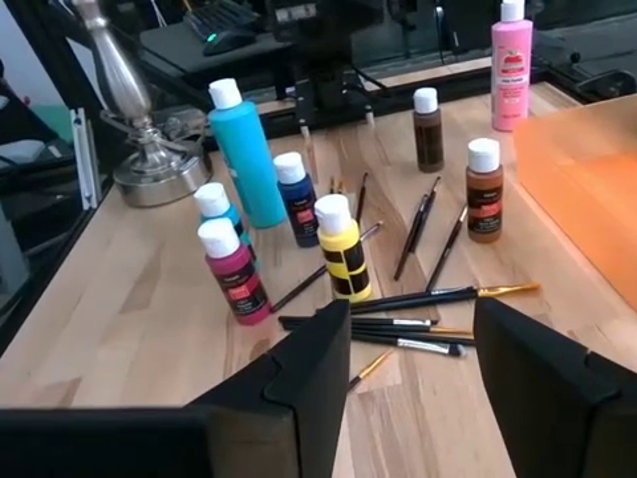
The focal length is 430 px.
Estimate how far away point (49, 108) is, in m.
3.004
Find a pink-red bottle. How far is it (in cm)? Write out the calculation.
Pixel: (512, 28)
Endpoints: (493, 65), (530, 66)
Span in the image = √((530 - 493)² + (66 - 65)²) = 37 px
Real span ≈ 4.7 cm
Distance = focal length × real span / span in the image = 430 × 4.7 / 37 = 54.6 cm
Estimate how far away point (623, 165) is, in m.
0.495
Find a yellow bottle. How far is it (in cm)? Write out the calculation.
Pixel: (341, 247)
Endpoints: (322, 253), (361, 243)
Span in the image = √((361 - 322)² + (253 - 243)²) = 40 px
Real span ≈ 3.3 cm
Distance = focal length × real span / span in the image = 430 × 3.3 / 40 = 35.5 cm
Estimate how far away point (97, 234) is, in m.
0.549
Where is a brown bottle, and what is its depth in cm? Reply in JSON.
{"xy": [483, 148], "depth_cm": 37.4}
